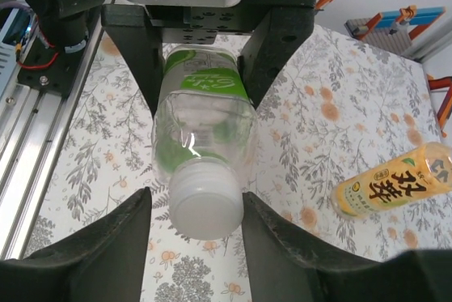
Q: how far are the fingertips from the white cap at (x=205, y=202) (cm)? About 2.0 centimetres straight-line.
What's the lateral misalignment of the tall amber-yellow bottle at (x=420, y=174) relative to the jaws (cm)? Approximately 26.3 centimetres right.
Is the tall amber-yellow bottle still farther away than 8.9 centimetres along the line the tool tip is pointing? yes
